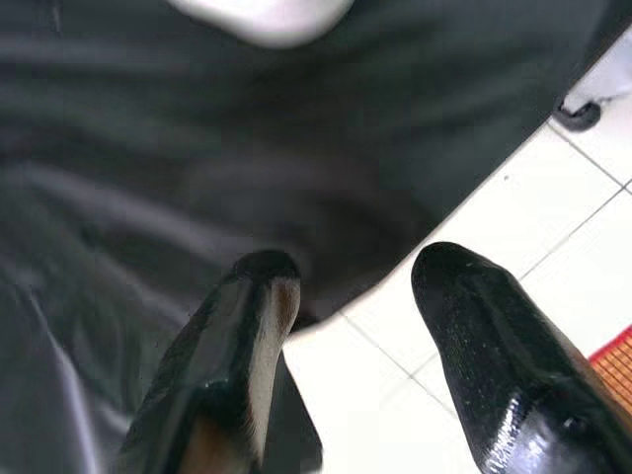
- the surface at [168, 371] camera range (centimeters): 6
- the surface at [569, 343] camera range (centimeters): 7
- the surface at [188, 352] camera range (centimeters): 6
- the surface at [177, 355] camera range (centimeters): 6
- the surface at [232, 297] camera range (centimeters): 7
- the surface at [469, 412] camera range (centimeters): 7
